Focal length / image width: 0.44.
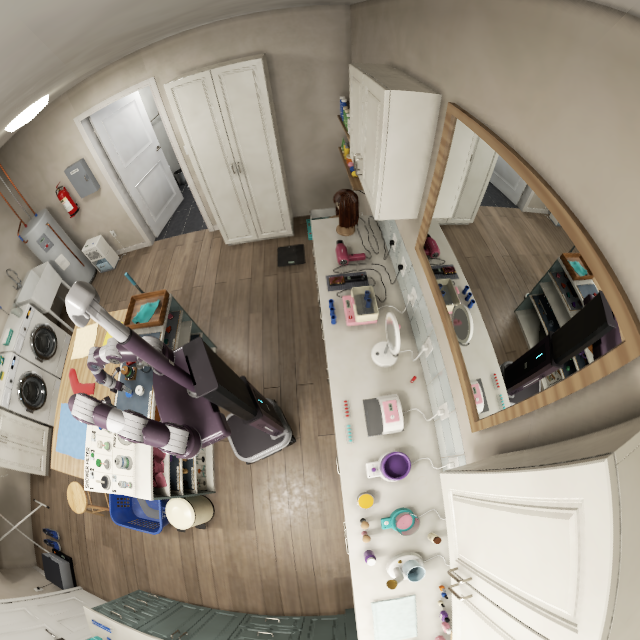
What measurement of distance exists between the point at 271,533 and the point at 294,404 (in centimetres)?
109.3

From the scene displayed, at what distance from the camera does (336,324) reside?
5.386 feet

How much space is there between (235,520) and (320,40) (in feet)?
13.149

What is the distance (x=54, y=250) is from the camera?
2.382 metres

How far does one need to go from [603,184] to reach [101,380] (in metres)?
1.910

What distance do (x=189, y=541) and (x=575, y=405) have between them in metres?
2.622

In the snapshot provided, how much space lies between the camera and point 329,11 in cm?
127.0

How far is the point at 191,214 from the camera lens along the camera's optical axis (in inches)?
141.16

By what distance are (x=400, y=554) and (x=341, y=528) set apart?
864mm

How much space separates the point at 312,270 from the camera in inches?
113.38

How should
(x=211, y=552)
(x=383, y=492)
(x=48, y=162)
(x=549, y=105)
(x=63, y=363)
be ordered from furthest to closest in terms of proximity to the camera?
(x=63, y=363) → (x=48, y=162) → (x=211, y=552) → (x=383, y=492) → (x=549, y=105)

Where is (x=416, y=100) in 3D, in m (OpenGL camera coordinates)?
(0.346, 0.788, -0.745)

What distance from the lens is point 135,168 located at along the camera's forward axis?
8.644 ft

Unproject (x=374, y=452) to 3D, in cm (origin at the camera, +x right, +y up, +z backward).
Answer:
(27.2, -66.1, -127.1)

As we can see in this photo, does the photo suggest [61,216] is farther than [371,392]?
Yes

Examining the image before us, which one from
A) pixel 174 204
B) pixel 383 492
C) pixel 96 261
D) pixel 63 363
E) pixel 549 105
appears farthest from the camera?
pixel 174 204

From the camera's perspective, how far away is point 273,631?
101.3cm

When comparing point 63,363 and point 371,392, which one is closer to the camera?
point 371,392

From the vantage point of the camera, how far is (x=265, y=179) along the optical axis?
7.820ft

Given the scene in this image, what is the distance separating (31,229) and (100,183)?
3.626 feet

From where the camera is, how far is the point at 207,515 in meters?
1.650

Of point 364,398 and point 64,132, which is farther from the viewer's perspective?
point 64,132

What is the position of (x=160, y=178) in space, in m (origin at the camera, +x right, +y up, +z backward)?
(-2.258, 2.003, -3.159)
